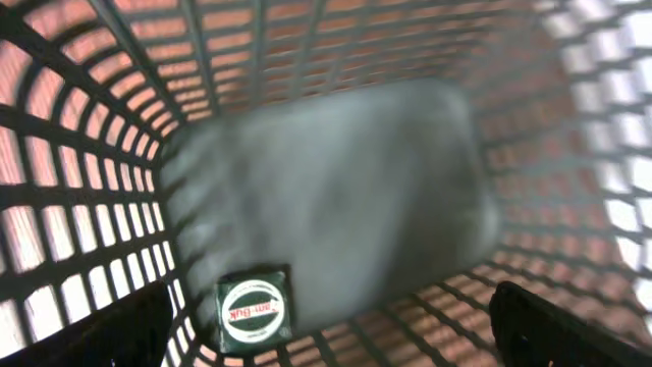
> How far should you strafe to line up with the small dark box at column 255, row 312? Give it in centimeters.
6.7cm to the left
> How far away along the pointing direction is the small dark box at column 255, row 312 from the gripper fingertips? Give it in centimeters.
15.0cm
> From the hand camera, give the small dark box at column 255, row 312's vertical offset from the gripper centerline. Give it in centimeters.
16.8cm down
